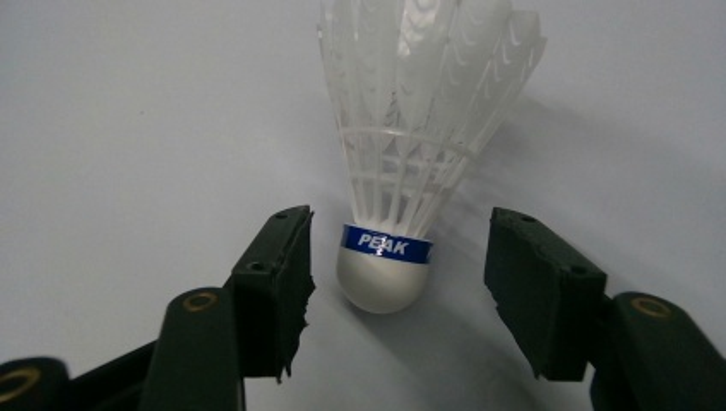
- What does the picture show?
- A white shuttlecock with a blue band marked PEAK lies on a pale surface between two dark gripper jaws.
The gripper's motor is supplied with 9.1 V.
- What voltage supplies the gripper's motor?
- The gripper's motor is supplied with 9.1 V.
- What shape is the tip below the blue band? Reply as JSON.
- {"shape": "rounded dome"}
- How far away does the surface at (606, 17) sit from the point where this was shot?
- 13.0 cm
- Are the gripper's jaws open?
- Yes, the gripper's jaws are open.
